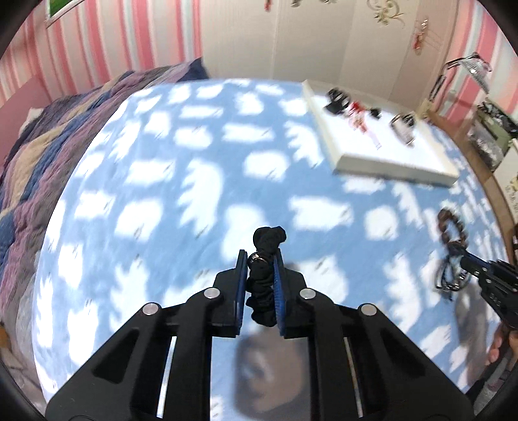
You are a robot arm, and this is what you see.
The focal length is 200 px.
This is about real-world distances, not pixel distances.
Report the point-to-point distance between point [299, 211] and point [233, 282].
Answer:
0.152 metres
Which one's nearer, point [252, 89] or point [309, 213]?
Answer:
point [309, 213]
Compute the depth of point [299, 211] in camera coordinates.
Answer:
0.222 metres
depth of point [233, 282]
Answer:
0.083 metres
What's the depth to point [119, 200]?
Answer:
0.207 metres
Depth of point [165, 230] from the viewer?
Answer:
0.193 metres
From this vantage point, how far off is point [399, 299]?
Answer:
0.168 metres
